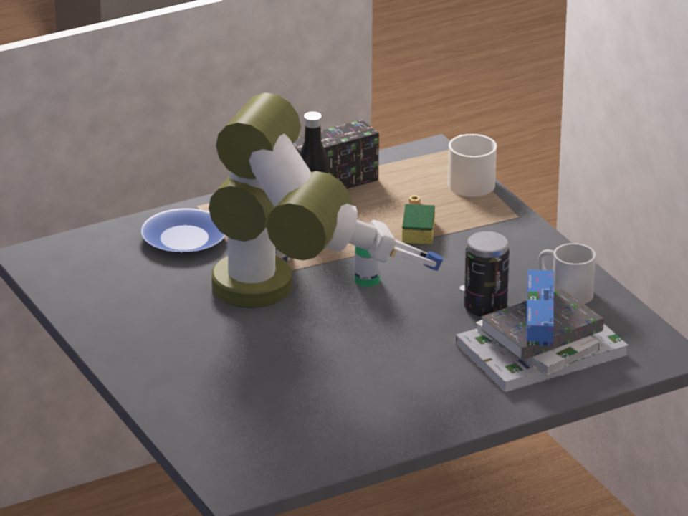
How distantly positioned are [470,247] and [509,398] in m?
0.311

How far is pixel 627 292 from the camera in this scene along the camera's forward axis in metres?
5.188

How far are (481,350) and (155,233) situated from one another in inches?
28.19

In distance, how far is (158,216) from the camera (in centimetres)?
538.0

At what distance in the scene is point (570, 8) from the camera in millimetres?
5711

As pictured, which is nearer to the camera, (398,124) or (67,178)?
(67,178)

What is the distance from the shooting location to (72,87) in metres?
5.604

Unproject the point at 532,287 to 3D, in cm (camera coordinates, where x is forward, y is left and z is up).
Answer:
(500.1, -32.6, -5.0)

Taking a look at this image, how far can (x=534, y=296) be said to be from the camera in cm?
497.5

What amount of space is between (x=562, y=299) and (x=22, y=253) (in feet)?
3.296

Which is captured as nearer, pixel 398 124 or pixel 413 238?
pixel 413 238

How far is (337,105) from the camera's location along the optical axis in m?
5.936

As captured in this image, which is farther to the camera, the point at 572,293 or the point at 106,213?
the point at 106,213

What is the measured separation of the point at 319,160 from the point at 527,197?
1891 mm

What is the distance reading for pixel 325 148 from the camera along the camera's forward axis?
17.823 feet

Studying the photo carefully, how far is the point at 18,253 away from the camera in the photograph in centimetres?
530.0

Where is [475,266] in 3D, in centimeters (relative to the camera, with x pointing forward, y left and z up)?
(506.3, -23.0, -1.4)

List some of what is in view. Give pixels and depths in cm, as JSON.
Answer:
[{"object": "plate", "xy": [181, 230], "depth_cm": 536.5}, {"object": "sponge", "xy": [418, 223], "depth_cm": 532.2}]
